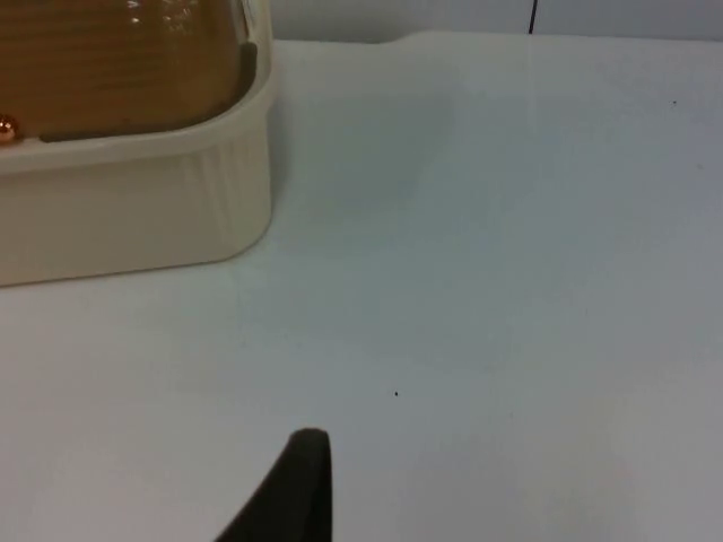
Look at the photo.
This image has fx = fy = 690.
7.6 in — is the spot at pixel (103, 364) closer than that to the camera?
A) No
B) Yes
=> A
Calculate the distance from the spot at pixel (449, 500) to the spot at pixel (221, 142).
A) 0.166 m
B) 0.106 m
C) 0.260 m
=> C
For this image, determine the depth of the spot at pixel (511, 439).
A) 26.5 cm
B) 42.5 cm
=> B
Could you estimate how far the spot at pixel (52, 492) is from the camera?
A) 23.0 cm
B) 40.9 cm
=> B
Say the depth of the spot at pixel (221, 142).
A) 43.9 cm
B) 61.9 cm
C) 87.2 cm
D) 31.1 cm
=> A
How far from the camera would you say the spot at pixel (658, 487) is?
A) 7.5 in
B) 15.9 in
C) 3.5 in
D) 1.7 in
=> B
